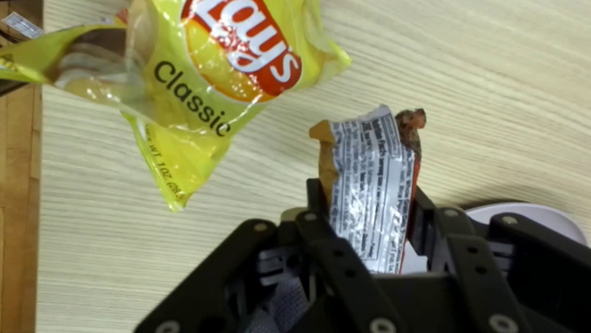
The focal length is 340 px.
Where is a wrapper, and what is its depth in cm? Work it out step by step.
Position in the image: (370, 144)
Endpoints: (320, 180), (413, 192)
Apparent size = √((413 - 320)² + (192 - 180)²) = 94 px
Actual size ≈ 3.8 cm
Depth = focal length × actual size / apparent size = 340 × 3.8 / 94 = 13.7 cm
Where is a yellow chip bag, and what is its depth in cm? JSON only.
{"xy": [189, 61], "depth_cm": 13.8}
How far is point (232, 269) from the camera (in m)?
0.10
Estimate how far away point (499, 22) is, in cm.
22.3
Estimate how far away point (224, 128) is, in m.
0.16
